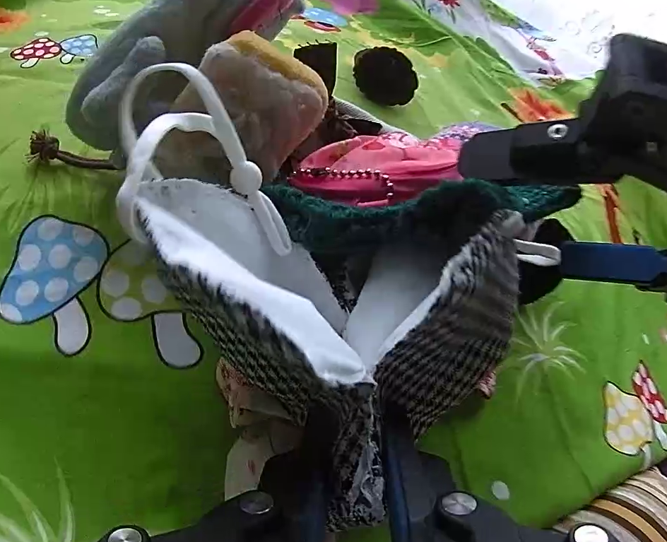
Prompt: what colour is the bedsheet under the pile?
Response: mostly bright green

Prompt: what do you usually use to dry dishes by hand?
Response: a tea towel

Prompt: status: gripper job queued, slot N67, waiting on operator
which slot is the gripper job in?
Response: N67

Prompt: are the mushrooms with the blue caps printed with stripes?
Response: No, the blue caps have pale polka dots.

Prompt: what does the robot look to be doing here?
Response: It seems to be picking up a folded houndstooth cloth item from a pile of soft things.

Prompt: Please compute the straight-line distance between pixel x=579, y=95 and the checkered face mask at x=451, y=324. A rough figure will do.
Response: Approx. 542 mm.

